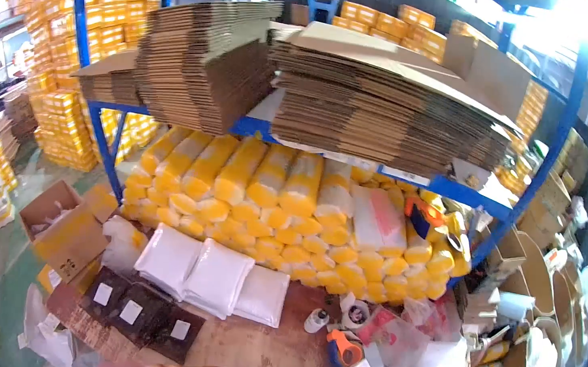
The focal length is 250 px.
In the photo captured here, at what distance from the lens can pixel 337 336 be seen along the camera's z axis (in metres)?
0.719

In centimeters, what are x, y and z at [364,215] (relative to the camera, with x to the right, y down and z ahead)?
(19.9, 8.8, 67.5)

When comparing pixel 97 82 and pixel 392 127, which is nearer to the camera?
pixel 392 127

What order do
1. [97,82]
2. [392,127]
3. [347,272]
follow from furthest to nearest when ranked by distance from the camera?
[347,272] > [97,82] > [392,127]

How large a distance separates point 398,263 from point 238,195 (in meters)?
0.538

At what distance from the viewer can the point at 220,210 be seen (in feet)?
2.288

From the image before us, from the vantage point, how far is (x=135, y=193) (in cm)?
76.9

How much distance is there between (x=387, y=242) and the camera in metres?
0.675

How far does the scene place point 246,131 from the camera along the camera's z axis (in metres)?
0.566

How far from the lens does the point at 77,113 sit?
1515mm

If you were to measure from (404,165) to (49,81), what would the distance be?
2809 millimetres

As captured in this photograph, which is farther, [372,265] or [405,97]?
[372,265]

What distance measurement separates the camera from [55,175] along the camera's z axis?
6.156 feet

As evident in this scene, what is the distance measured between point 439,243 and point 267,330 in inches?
24.73

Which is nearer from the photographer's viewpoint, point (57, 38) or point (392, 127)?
point (392, 127)

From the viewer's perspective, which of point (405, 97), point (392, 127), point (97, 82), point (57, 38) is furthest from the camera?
point (57, 38)

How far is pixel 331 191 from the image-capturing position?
0.680 meters

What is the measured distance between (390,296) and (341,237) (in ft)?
1.149

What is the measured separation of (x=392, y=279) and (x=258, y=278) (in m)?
0.469

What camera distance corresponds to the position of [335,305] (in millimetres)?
836

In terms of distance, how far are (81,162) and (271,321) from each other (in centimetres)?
236.8

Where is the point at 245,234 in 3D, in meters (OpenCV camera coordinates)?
(-0.154, 0.164, 0.777)

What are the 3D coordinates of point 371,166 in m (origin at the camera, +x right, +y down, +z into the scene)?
(0.183, -0.040, 0.563)
